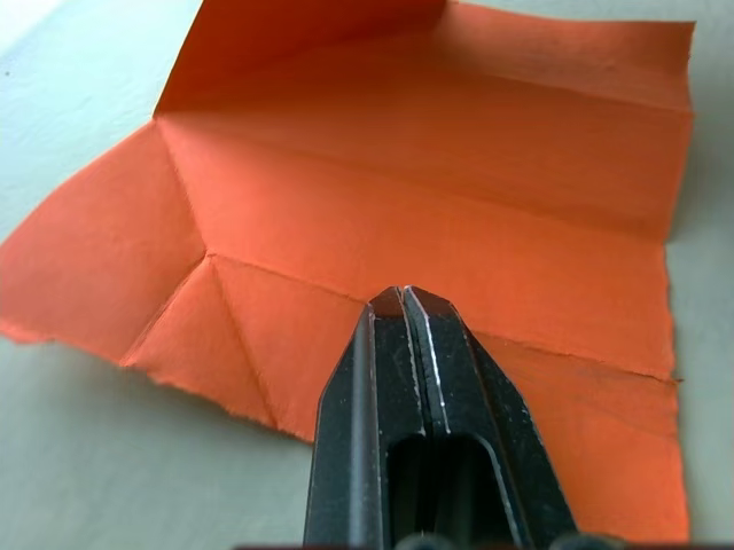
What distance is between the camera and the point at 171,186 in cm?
12.0

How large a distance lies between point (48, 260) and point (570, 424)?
0.117 m

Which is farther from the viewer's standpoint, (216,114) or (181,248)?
(216,114)

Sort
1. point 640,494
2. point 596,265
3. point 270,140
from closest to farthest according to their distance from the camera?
point 640,494 → point 596,265 → point 270,140

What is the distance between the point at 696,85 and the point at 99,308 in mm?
177

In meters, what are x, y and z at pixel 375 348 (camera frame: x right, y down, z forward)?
(0.001, 0.011, 0.067)

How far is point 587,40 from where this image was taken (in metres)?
0.149

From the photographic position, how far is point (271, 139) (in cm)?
13.0

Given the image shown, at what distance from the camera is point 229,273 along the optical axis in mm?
105

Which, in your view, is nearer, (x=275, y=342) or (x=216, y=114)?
(x=275, y=342)

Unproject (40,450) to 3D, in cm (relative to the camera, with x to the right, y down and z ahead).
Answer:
(-6.4, 3.5, 8.8)

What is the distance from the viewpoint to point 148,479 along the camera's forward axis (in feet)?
0.280

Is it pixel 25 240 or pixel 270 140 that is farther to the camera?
pixel 270 140

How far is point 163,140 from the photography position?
13.0 cm

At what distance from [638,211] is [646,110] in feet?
0.129

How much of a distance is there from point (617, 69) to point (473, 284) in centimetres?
9.5

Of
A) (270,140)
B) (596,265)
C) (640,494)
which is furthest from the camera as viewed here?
(270,140)

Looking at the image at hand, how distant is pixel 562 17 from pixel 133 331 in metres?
0.171

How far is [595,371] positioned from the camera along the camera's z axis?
92mm

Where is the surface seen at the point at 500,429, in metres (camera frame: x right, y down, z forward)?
(0.018, 0.021, 0.061)

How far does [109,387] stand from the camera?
0.303ft

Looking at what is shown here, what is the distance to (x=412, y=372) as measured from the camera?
6.5 centimetres
